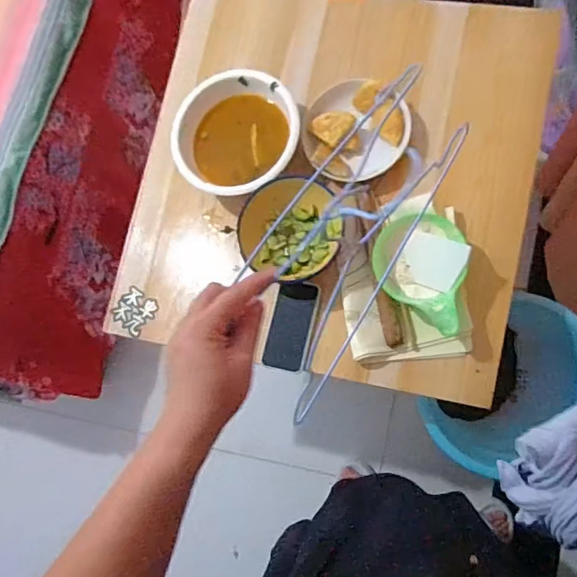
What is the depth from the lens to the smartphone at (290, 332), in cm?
81.2
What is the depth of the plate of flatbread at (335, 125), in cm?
84.3
